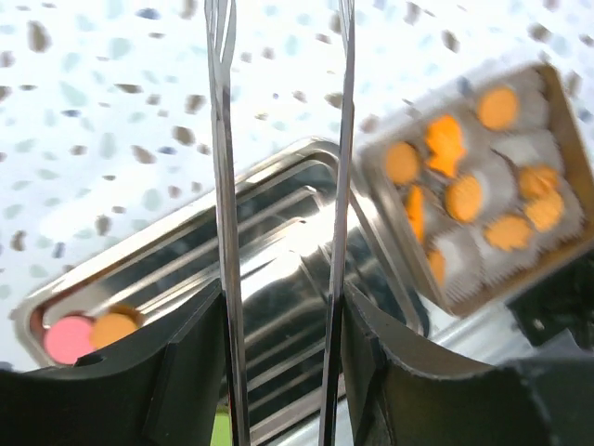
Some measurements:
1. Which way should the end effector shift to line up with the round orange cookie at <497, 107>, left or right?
right
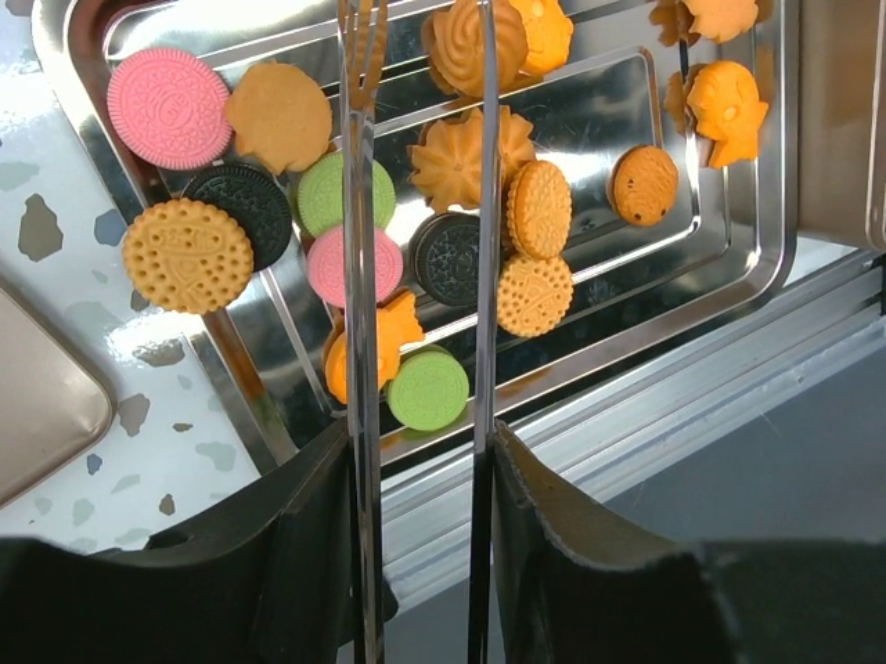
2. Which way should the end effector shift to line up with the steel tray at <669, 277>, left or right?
right
